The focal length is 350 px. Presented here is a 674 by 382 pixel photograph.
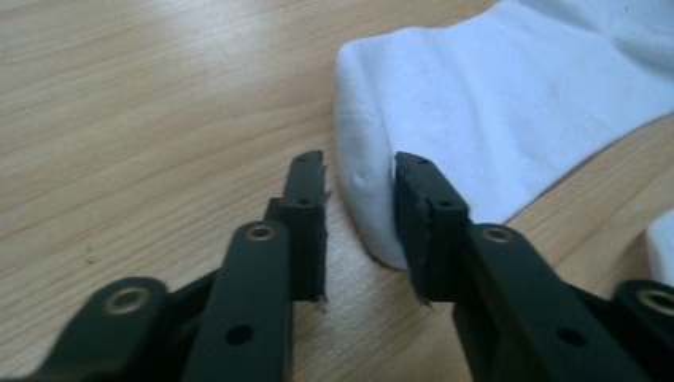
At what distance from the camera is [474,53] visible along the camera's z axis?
0.144m

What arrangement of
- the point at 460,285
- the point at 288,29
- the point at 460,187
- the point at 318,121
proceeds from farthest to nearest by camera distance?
the point at 288,29 > the point at 318,121 > the point at 460,187 > the point at 460,285

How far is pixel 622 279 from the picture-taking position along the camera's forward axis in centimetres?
10.8

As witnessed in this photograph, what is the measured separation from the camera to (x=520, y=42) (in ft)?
0.499

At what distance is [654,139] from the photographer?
0.445ft

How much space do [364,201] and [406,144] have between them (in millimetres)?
28

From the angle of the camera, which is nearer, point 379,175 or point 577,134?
point 379,175

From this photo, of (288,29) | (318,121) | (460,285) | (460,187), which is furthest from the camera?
(288,29)

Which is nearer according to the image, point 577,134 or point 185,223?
point 185,223

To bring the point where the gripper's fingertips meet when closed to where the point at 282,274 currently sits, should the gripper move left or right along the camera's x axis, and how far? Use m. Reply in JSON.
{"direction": "left", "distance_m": 0.020}

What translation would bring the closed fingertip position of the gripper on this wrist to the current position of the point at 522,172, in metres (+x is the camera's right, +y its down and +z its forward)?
(0.051, -0.008, 0.001)

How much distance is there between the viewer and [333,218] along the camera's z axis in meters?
0.108

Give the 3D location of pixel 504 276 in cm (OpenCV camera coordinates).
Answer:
(3.0, 1.5, 6.1)

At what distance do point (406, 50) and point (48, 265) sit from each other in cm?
13.7

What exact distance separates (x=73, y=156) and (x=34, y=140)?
0.054ft

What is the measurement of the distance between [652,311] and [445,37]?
0.126m

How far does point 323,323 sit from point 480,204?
0.058 m

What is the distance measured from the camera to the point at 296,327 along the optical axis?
0.095 meters

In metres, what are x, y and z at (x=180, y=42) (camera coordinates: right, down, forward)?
(-0.066, -0.063, 0.145)

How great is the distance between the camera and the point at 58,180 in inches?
4.38

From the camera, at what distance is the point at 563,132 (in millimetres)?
132

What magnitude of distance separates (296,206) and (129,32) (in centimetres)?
12.8

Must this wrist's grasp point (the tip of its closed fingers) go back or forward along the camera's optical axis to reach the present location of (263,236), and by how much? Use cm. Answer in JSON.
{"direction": "back", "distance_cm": 3.7}

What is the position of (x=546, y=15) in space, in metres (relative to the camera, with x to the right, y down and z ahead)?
(0.100, -0.084, 0.163)

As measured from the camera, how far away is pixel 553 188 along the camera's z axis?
122 mm

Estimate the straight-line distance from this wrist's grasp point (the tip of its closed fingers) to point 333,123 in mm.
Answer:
35
